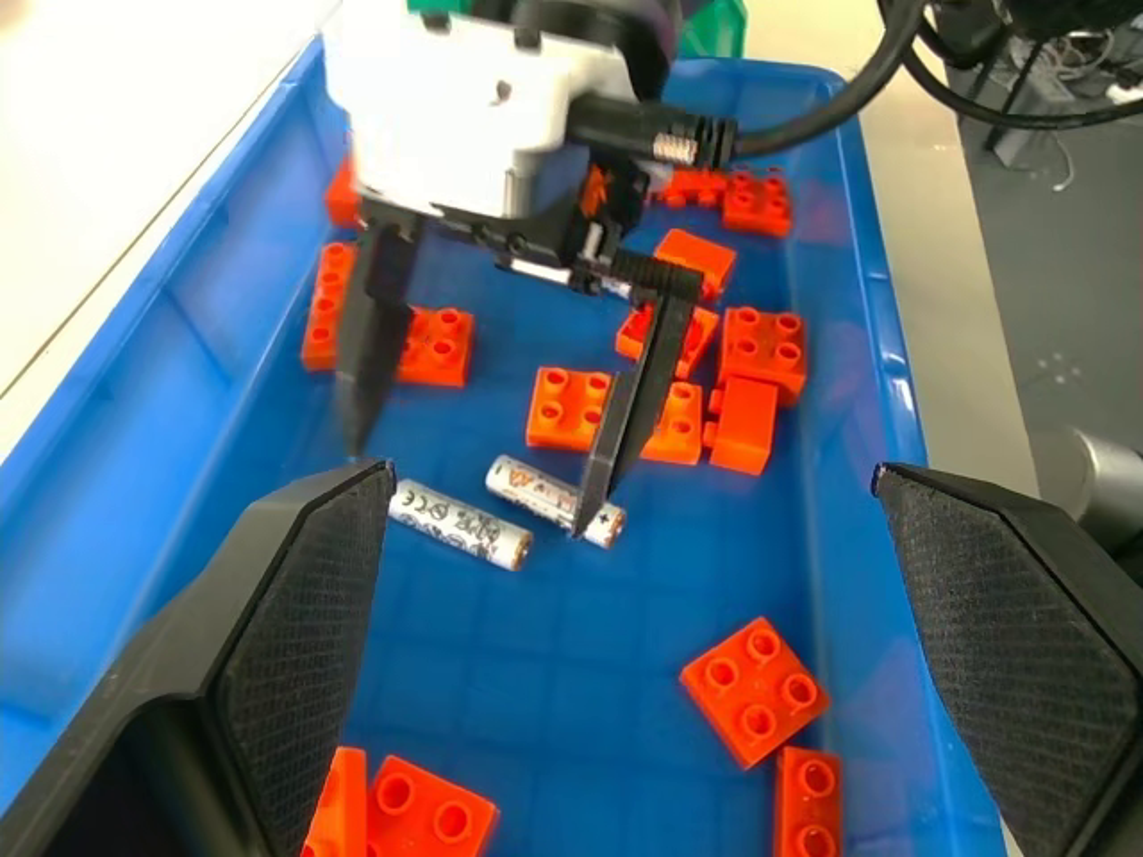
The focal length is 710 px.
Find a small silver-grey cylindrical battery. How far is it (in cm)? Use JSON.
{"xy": [418, 507], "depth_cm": 22.2}
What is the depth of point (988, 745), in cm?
7.5
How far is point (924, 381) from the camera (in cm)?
26.6
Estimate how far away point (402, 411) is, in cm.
25.0
